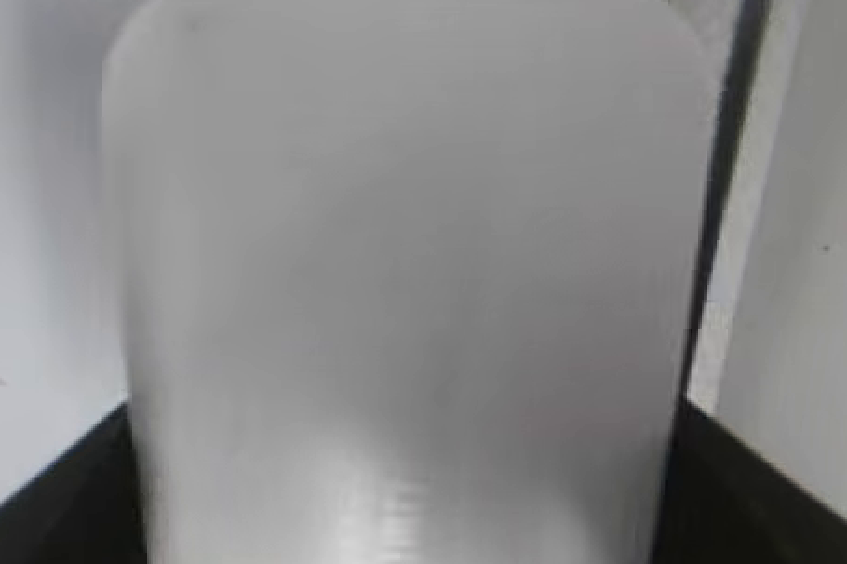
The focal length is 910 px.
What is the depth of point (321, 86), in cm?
8.6
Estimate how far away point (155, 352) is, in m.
0.09
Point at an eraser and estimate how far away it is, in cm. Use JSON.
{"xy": [401, 282], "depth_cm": 9.0}
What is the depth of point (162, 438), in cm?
9.6
